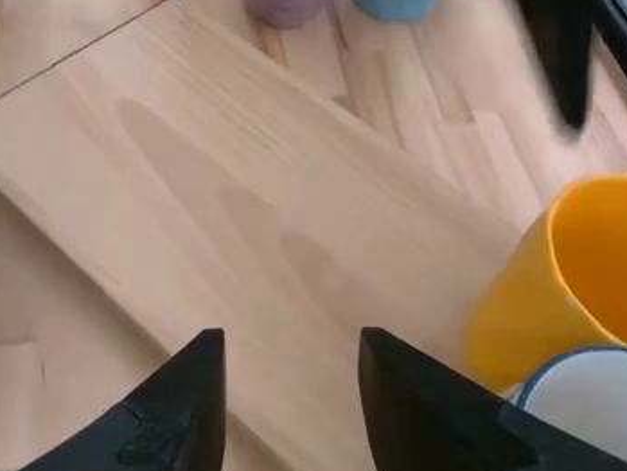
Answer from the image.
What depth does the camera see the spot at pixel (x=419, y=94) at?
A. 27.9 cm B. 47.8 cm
B
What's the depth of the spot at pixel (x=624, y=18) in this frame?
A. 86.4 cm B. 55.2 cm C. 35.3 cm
B
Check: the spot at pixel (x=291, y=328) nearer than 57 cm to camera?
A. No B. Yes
B
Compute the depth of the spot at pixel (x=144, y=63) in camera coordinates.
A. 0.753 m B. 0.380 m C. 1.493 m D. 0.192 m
B
